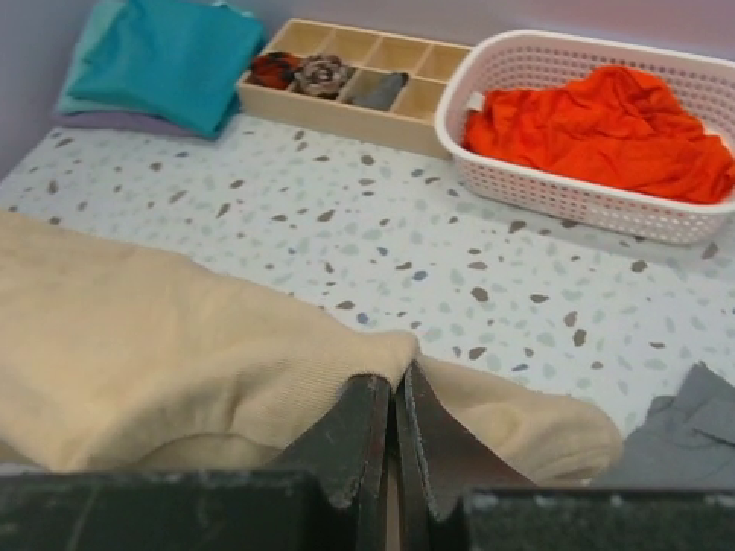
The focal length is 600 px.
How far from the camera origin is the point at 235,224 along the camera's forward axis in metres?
0.755

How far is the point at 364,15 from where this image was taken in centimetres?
85.6

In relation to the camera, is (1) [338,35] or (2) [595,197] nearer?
(2) [595,197]

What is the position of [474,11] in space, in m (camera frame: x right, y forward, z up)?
(0.138, 0.774, 0.340)

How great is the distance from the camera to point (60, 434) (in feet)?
0.551

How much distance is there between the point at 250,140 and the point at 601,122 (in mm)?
462

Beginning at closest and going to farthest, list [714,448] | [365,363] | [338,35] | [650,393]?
[365,363]
[714,448]
[650,393]
[338,35]

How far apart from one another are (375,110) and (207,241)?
26.3 cm

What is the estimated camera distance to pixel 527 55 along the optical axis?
762mm

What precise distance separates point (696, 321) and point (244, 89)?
63.3 centimetres

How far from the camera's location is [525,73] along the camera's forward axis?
0.775 m

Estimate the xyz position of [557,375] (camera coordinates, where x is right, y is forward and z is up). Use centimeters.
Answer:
(18.7, 57.6, -9.8)

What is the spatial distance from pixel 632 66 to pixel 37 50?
836 millimetres

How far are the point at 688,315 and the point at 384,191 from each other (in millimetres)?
374

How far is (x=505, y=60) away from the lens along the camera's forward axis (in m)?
0.763

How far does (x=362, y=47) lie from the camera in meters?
0.874

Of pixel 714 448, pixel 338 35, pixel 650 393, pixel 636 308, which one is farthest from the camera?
pixel 338 35

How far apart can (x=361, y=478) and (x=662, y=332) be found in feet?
1.940

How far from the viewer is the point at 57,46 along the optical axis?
36.93 inches

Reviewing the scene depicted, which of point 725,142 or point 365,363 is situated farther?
point 725,142

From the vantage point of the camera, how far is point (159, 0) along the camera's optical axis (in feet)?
3.028

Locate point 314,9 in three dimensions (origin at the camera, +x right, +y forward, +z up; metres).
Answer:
(-0.077, 0.886, 0.386)

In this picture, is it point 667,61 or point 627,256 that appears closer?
point 627,256
